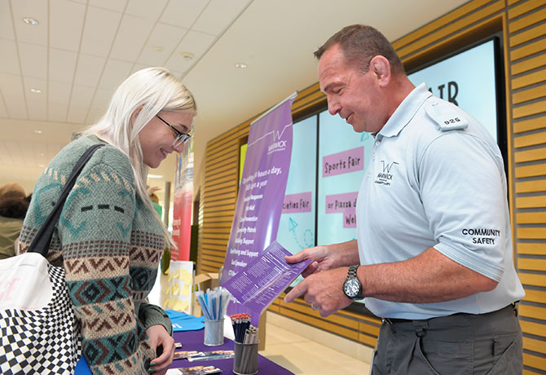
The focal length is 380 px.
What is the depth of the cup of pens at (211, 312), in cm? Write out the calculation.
Edge pixels: (212, 289), (221, 345)
Actual size ≈ 25.1 cm
Size in the image = √((221 − 212)² + (345 − 289)²) = 57 px
Depth = focal length × actual size ÷ size in the image = 380 × 25.1 ÷ 57 = 167.3 cm
